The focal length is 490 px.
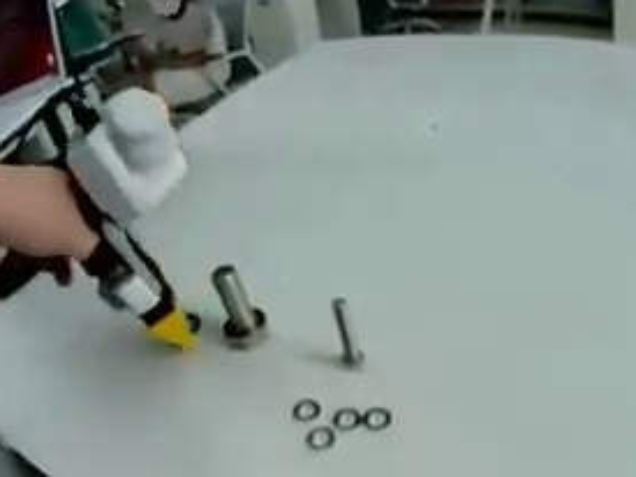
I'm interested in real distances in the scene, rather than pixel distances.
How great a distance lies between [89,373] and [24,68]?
0.603 meters

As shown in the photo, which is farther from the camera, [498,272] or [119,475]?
[498,272]

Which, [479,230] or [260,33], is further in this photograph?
[260,33]

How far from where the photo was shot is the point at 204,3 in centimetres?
217.7

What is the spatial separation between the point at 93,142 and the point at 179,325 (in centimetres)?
16.1

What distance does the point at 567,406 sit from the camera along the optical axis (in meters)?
0.272

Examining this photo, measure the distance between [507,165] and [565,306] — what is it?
23.6cm

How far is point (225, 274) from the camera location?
13.92 inches

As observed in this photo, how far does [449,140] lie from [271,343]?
0.377 meters

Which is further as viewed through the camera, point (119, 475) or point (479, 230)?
point (479, 230)

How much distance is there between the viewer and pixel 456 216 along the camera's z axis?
46.9 centimetres

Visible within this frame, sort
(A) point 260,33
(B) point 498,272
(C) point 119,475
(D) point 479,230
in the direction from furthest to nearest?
(A) point 260,33, (D) point 479,230, (B) point 498,272, (C) point 119,475

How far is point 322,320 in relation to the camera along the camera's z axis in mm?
389

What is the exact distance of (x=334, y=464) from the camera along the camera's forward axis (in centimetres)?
27.9

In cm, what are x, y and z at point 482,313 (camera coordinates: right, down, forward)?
(12.6, 5.6, 35.7)

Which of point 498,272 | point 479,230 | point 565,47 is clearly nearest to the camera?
point 498,272

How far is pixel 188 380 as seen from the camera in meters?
0.364

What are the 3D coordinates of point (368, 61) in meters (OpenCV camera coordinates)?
(0.107, -0.384, 1.007)

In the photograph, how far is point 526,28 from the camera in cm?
373.9

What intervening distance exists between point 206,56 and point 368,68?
1.639 metres

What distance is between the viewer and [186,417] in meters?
0.334

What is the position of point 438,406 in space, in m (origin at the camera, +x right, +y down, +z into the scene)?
(0.079, 0.108, 0.298)

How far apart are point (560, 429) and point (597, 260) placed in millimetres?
178
